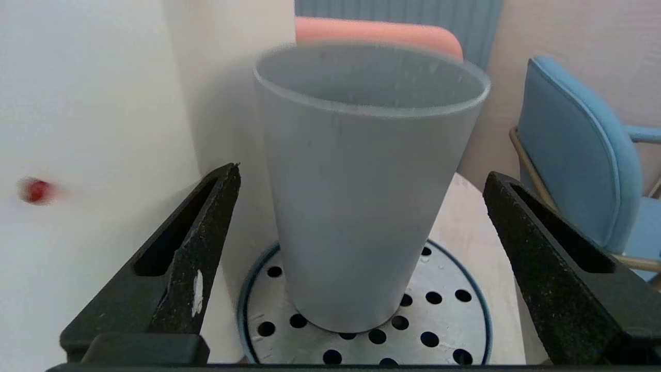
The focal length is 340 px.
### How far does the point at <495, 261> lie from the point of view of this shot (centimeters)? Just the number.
27.0

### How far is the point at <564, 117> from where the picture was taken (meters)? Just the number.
0.625

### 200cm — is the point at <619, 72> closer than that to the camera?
yes

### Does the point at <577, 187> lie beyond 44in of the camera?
no

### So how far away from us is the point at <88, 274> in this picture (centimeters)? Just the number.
13.1

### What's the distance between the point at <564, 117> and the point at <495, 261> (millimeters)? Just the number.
508

